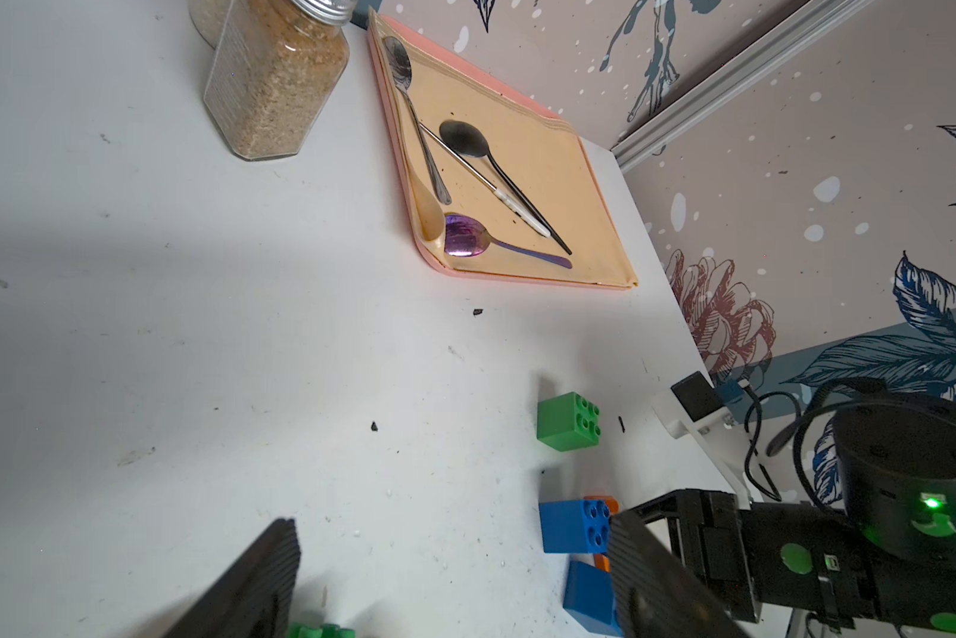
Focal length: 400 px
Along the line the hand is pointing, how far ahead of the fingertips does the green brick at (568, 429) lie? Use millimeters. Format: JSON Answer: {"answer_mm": 179}
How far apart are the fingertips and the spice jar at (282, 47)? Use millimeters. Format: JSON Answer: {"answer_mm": 217}
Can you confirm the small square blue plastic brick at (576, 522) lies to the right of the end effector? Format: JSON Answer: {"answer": true}
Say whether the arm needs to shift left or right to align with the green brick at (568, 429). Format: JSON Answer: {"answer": "right"}
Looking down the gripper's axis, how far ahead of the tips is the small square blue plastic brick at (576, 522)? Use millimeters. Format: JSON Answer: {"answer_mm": 128}
